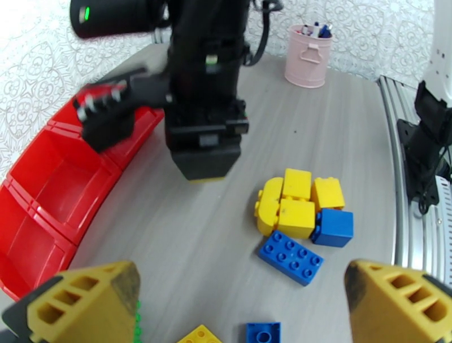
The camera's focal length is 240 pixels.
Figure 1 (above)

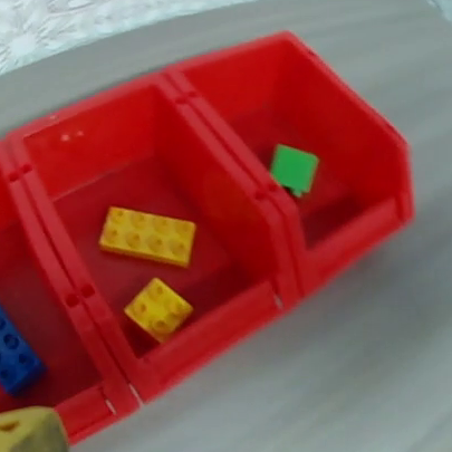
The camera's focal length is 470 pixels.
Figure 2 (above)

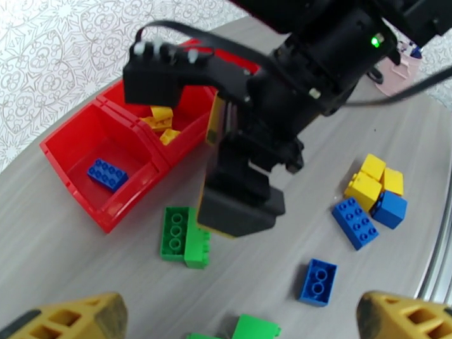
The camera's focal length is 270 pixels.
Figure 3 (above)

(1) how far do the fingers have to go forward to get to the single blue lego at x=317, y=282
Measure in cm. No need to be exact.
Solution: 13
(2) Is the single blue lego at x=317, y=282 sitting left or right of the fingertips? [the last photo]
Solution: right
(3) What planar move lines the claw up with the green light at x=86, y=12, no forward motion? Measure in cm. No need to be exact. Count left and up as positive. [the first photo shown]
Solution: (+10, +12)
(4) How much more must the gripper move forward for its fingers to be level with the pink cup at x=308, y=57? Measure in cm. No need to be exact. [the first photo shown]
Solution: 40
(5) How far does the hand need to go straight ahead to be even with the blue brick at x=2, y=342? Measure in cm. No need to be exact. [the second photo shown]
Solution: 13
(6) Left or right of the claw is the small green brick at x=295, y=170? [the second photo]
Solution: right
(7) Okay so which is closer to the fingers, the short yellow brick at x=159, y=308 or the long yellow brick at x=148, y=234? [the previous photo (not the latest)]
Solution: short yellow brick
